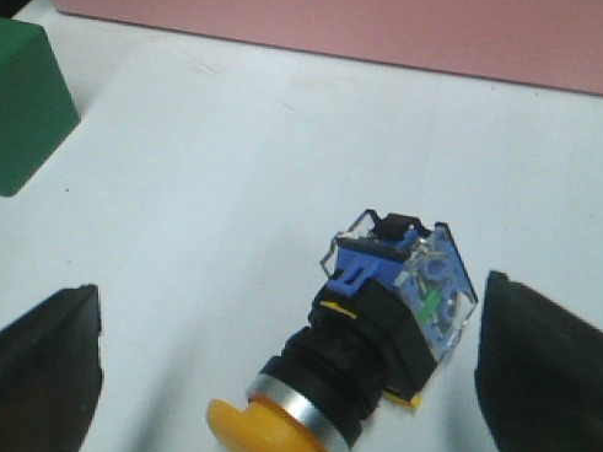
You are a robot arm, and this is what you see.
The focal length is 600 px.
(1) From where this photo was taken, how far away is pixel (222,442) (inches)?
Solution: Somewhere near 6.1 inches.
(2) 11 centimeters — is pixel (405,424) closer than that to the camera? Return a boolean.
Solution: False
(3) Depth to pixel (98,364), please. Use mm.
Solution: That's 112 millimeters.
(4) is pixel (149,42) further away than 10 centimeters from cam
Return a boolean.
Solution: True
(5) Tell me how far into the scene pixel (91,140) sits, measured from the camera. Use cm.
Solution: Around 25.5 centimeters.
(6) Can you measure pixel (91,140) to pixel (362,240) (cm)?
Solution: Just about 14.2 centimeters.
